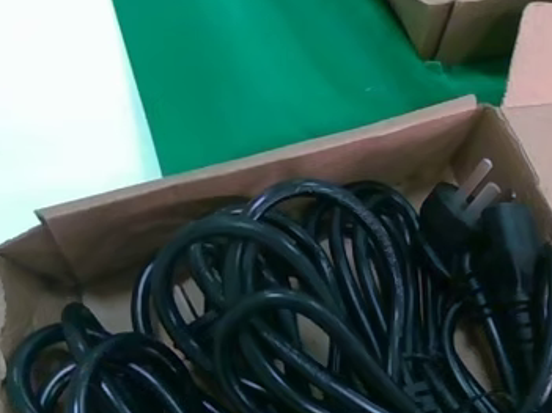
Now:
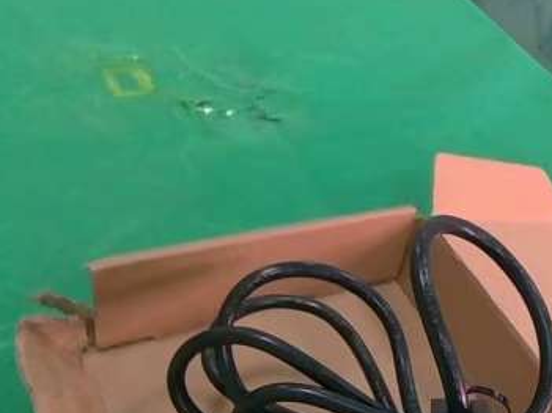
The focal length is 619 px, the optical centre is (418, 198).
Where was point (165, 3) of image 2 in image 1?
out of view
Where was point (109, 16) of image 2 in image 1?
out of view
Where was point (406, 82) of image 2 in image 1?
out of view
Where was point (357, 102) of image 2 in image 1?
out of view
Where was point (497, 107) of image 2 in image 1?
out of view
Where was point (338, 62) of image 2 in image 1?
out of view
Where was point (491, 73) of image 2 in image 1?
out of view
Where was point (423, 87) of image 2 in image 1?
out of view
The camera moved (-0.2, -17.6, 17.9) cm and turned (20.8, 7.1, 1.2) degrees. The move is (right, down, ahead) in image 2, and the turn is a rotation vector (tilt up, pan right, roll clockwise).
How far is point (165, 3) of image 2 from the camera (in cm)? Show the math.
Match in image 1: out of view, so can't triangulate
Depth ≈ 55.0 cm
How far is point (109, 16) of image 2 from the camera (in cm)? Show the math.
Match in image 1: out of view, so can't triangulate
Depth ≈ 50.6 cm
